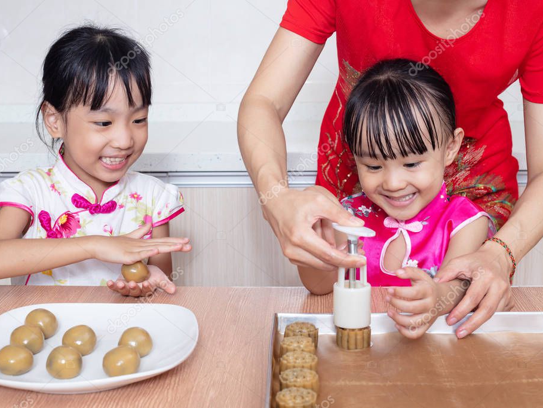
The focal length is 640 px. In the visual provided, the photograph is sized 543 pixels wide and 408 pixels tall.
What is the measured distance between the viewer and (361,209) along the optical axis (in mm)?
1367

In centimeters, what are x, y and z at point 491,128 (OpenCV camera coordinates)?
(47, -16, 136)

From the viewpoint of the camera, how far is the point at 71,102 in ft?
4.50

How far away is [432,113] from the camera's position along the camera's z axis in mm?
1187

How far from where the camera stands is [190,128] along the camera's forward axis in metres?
2.20

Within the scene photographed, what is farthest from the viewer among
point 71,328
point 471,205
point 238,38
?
point 238,38

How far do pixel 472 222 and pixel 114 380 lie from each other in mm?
810

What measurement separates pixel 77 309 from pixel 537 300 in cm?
73

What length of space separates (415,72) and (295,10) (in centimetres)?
26

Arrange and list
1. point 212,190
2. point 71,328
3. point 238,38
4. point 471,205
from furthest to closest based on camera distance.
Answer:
point 238,38 > point 212,190 > point 471,205 > point 71,328

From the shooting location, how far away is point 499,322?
0.89 meters

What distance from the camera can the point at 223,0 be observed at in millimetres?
2264

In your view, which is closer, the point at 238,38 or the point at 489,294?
the point at 489,294

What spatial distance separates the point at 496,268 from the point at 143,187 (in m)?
0.89

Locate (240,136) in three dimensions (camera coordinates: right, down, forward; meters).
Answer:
(-0.06, -0.12, 1.13)

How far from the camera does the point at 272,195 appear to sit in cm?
96

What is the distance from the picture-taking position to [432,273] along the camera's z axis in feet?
4.24

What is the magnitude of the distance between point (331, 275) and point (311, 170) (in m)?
0.76

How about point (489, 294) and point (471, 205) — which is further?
point (471, 205)

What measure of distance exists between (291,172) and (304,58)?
64cm

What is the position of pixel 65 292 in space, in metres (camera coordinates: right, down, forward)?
(-0.35, 0.15, 1.08)

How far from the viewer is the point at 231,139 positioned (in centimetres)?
203

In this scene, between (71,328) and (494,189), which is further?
(494,189)
